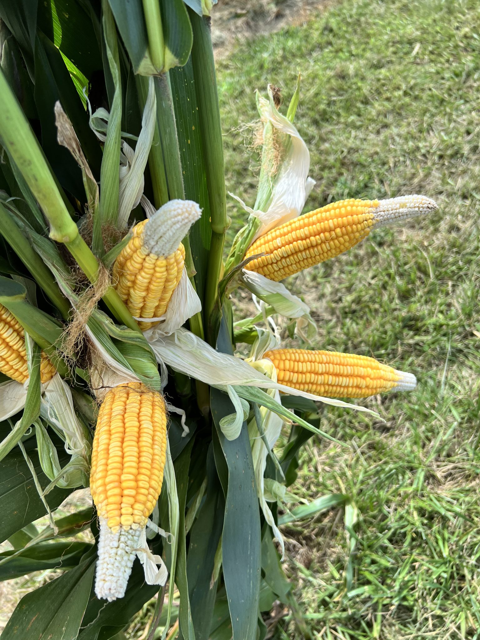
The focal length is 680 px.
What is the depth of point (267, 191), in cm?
78.3
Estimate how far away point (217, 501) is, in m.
0.751
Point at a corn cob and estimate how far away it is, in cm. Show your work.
Pixel: (125, 478)
Edge pixels: (111, 599), (136, 382)
Span in the image = √((136 - 111)² + (599 - 382)²) = 218 px
Actual span ≈ 17.5 cm
Depth = focal length · actual span / span in the image = 680 · 17.5 / 218 = 54.6 cm
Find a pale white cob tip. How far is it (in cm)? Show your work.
Pixel: (114, 561)
Edge pixels: (107, 600), (121, 528)
Span in the image = √((121 - 107)² + (600 - 528)²) = 73 px
Actual span ≈ 5.5 cm
Depth = focal length · actual span / span in the image = 680 · 5.5 / 73 = 51.2 cm
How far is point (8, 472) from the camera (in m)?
0.697
